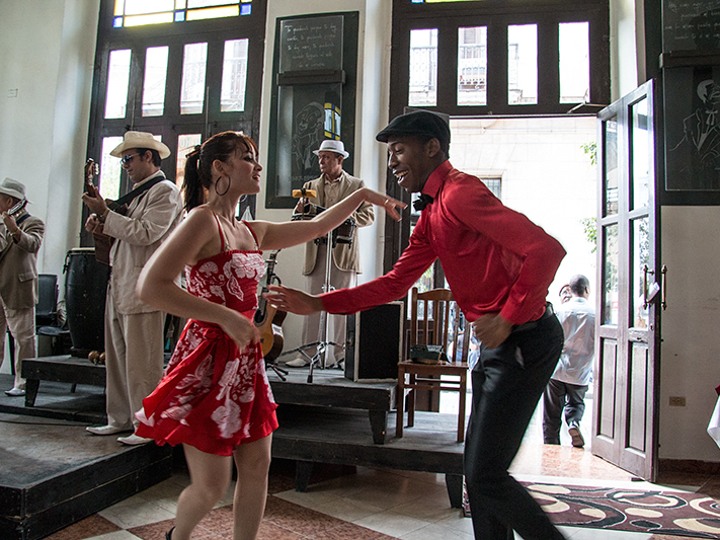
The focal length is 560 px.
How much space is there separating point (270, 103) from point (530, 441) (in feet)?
14.0

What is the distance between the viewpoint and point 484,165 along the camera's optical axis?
36.8ft

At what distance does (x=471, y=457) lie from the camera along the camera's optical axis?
167 cm

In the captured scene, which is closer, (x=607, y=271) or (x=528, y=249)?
(x=528, y=249)

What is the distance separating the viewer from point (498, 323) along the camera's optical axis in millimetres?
1627

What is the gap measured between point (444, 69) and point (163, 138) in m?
3.18

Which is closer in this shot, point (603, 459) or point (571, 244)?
point (603, 459)

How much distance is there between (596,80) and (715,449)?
345 centimetres

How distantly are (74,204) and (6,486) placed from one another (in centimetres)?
461

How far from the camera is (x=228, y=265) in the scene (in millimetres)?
1847

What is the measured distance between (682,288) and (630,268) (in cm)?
46

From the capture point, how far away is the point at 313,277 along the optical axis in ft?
15.7

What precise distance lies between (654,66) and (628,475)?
3.38 metres

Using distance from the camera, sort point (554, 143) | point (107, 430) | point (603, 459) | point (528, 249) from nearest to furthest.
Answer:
1. point (528, 249)
2. point (107, 430)
3. point (603, 459)
4. point (554, 143)

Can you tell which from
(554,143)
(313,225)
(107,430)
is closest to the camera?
(313,225)

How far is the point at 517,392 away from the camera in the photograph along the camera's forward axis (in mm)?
1642

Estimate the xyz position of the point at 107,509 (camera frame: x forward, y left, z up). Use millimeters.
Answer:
(3033, 1368, -1297)

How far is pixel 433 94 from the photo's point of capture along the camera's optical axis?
5.75 metres

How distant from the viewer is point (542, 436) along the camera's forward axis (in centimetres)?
565

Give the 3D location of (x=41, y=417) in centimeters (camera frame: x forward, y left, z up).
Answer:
(400, 228, -106)

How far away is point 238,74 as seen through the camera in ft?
20.2

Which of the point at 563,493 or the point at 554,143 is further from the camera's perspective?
the point at 554,143

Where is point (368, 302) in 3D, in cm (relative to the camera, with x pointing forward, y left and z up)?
(214, -3, -12)
